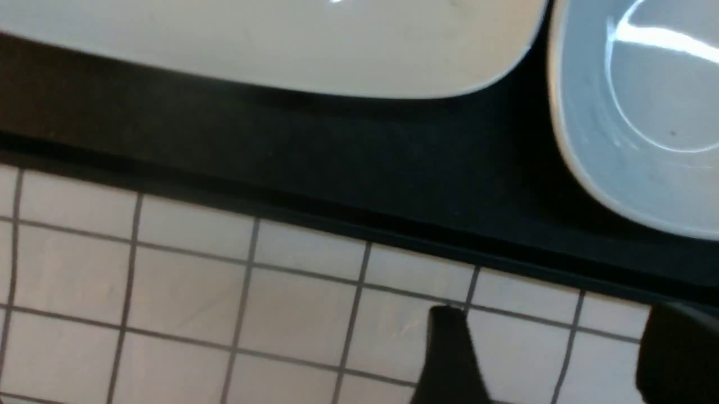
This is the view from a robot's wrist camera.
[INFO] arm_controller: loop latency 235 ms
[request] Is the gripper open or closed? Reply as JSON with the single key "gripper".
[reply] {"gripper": "open"}
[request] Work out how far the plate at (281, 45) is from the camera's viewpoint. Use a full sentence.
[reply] As far as I can tell, the plate at (281, 45) is 18.3 centimeters from the camera.
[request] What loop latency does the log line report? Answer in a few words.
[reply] 235 ms
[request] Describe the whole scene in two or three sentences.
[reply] Two pale, glossy dishes with rounded corners sit on a dark surface and run past the edges of the photo. Below them is a white surface with a grid of dark lines. Two dark, blurry shapes that look like gripper fingers poke in from the bottom and the lower right.
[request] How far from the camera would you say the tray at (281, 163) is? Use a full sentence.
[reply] Seen from the camera, the tray at (281, 163) lies at a depth of 19.1 centimeters.
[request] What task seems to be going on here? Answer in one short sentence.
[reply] It isn't clear, but the gripper may be about to handle the dishes.
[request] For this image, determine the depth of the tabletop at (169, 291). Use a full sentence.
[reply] The range from the camera to the tabletop at (169, 291) is 19.9 centimeters.
